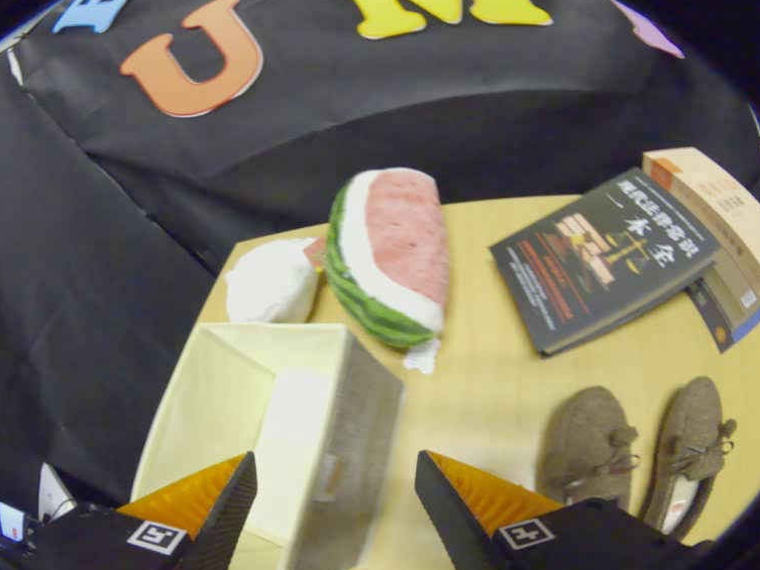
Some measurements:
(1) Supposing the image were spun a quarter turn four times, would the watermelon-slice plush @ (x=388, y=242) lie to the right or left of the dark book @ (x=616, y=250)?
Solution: left
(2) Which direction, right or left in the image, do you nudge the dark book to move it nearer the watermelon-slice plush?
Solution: left
